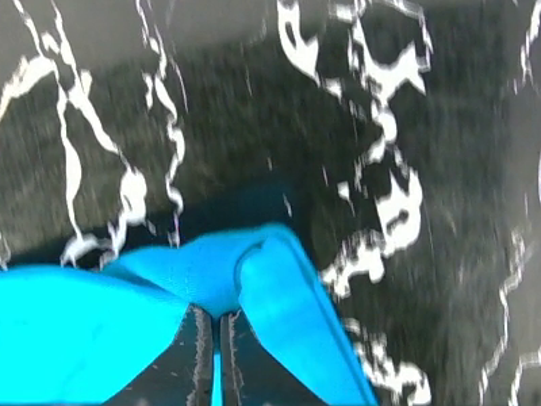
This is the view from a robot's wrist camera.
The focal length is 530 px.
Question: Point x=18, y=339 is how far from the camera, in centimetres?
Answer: Around 19.5 cm.

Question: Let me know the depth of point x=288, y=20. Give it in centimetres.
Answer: Around 20.0 cm.

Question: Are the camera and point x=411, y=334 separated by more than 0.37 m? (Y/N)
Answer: N.

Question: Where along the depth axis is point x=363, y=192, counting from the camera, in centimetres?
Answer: Around 20.7 cm.

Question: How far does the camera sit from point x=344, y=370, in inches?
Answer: Around 8.3 in.

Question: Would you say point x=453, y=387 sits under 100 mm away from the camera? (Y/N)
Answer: N.

